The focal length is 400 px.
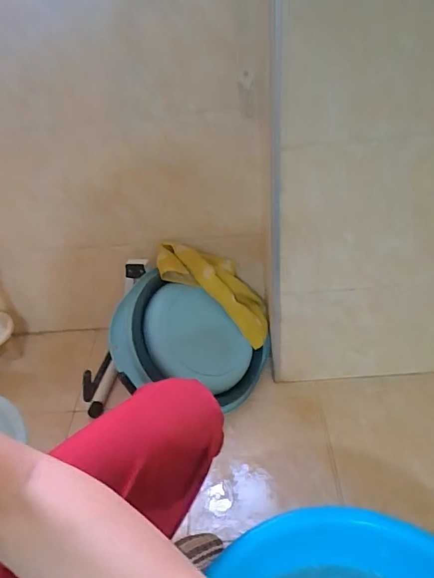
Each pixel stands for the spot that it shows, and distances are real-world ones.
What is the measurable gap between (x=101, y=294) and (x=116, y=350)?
0.843 ft

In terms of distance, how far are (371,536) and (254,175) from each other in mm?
693

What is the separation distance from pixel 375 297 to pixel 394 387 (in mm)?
282

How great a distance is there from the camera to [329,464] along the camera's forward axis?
83.9 centimetres

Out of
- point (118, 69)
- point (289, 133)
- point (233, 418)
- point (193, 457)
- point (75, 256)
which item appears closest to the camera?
point (193, 457)

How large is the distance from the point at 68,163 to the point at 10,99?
0.16m

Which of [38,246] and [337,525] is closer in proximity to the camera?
[337,525]

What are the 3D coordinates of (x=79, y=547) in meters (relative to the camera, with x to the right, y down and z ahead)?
(-0.091, 0.172, 0.264)

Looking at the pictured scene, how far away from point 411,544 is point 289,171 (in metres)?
0.58

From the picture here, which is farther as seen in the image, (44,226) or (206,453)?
(44,226)

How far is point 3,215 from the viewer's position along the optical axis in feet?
3.10

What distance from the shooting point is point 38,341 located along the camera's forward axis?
3.702 feet

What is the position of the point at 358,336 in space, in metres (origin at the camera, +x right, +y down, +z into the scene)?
(0.305, 0.103, 0.858)

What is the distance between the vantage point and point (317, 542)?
59.3 centimetres

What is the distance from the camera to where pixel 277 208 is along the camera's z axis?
2.304 feet

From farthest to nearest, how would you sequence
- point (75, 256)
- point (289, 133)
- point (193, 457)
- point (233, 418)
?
point (75, 256) → point (233, 418) → point (289, 133) → point (193, 457)

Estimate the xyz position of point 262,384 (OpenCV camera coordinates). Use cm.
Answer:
(11.2, 23.5, 97.6)

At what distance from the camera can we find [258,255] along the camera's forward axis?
0.98 meters

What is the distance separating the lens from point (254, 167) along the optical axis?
85.6 centimetres

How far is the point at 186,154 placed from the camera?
85.4 cm

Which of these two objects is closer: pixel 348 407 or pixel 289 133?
pixel 289 133

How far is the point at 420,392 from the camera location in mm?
916

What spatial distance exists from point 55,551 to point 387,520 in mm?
502
